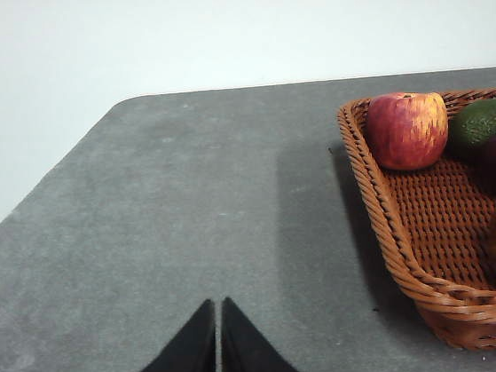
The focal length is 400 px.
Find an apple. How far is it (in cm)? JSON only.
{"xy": [405, 123], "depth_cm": 34.4}
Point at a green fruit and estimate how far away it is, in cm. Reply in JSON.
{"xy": [473, 126], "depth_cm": 35.6}
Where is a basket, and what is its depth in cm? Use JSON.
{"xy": [429, 213], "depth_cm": 32.4}
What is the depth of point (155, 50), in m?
0.687
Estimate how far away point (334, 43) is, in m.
0.652
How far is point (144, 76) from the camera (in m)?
0.709
